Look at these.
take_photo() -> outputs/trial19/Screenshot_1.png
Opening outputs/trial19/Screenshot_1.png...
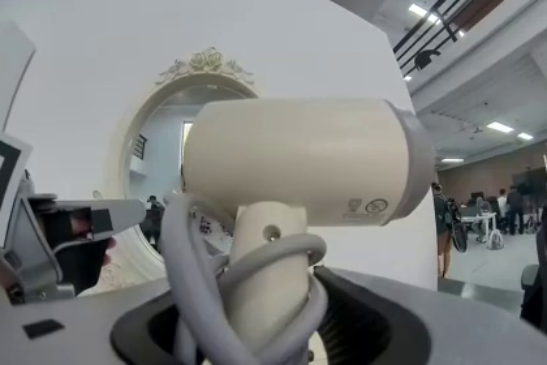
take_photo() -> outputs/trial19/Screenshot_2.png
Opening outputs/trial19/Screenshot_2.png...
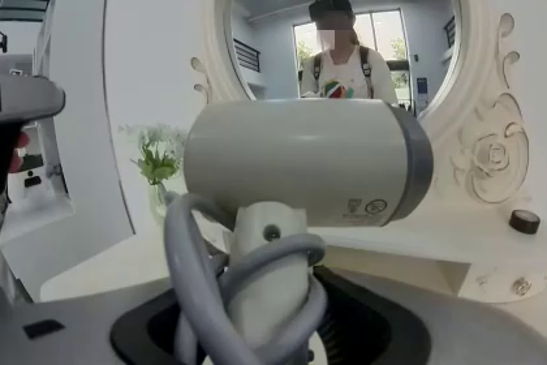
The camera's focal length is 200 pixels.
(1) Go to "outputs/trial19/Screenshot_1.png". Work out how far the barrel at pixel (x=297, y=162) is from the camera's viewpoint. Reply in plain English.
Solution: The barrel at pixel (x=297, y=162) is at a depth of 4 inches.
